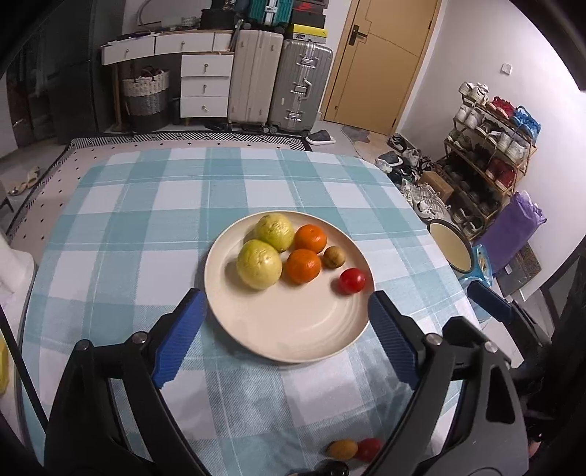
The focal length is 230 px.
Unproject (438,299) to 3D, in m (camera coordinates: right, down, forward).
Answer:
(0.239, 0.111, 0.286)

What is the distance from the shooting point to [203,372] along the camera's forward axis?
171 millimetres

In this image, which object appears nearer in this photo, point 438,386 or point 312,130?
point 438,386

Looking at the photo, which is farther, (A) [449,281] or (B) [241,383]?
(A) [449,281]

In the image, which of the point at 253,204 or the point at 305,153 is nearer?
the point at 253,204

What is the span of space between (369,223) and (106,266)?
40.3 cm

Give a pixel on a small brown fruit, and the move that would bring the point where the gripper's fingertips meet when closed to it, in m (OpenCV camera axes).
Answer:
(334,256), offset (0.057, -0.002, 0.137)

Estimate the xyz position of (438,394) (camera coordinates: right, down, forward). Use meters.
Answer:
(0.045, 0.050, 0.042)

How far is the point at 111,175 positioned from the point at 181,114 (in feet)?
4.173

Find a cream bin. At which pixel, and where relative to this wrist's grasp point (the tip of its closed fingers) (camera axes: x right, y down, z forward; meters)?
(451,246), offset (0.618, 0.031, 0.552)

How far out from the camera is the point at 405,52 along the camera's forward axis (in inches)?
56.99

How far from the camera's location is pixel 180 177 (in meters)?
0.349

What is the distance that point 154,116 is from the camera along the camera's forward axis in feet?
4.013

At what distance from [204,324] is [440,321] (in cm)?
31.8

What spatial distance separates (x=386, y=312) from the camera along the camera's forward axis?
0.294 ft

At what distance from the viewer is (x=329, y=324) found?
23.1 centimetres

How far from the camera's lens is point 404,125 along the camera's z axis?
204.7cm

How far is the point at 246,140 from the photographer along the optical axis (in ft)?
4.548

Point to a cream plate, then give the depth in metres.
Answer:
(293, 330), 0.220 metres

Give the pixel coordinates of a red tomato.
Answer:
(369,449)
